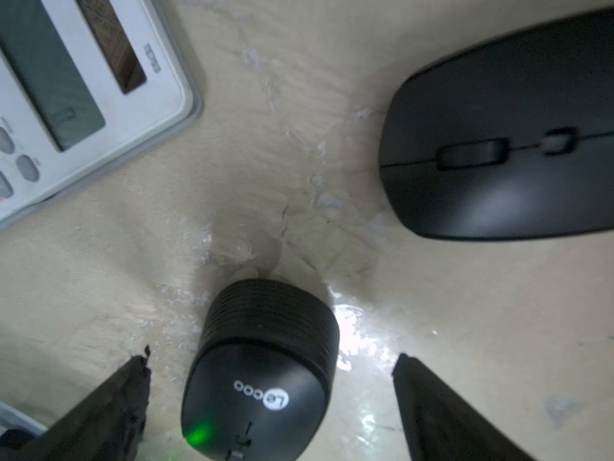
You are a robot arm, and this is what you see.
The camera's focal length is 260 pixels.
[INFO] claw tip to the black mouse located at (259,371) distance: 0.8 cm
